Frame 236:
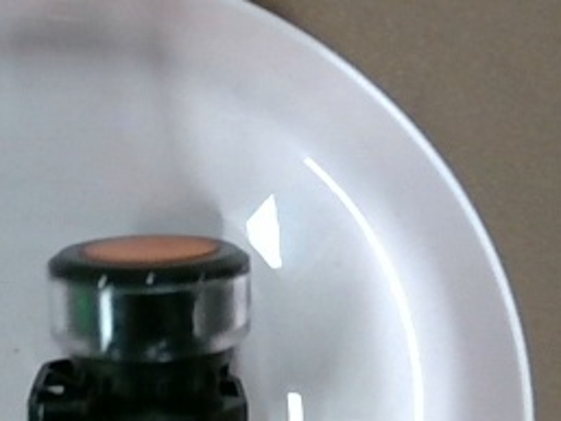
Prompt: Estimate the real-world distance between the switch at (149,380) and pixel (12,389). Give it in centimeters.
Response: about 4.2 centimetres

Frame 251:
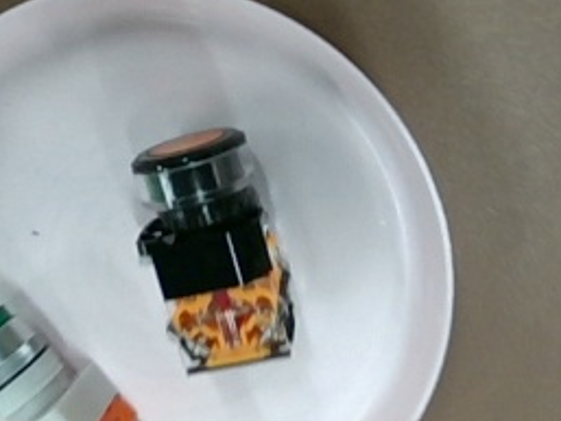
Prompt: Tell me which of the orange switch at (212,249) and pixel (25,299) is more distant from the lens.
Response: pixel (25,299)

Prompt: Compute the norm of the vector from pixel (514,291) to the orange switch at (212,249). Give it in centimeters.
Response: about 9.6 centimetres

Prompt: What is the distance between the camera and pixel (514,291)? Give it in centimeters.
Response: about 26.8 centimetres

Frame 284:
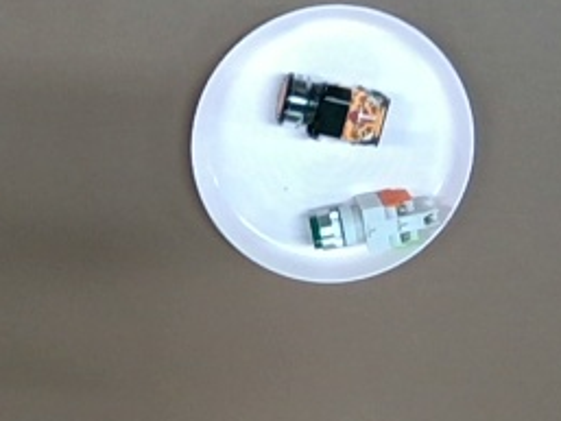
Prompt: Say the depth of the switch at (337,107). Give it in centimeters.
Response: about 54.2 centimetres

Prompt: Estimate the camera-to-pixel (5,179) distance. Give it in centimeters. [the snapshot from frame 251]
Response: about 27.0 centimetres

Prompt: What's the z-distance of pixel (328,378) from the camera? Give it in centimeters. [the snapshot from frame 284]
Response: about 62.0 centimetres

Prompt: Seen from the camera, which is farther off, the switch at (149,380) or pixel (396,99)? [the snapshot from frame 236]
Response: pixel (396,99)

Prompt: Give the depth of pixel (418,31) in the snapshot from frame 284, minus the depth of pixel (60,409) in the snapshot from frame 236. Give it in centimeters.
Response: 41.9 centimetres

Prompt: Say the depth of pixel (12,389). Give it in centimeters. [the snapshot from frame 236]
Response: about 16.4 centimetres

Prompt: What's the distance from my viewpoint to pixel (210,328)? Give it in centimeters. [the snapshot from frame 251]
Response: about 25.0 centimetres

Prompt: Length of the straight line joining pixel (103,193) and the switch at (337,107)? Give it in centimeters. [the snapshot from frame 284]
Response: about 17.1 centimetres

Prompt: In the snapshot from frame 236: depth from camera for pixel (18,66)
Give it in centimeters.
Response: about 15.2 centimetres

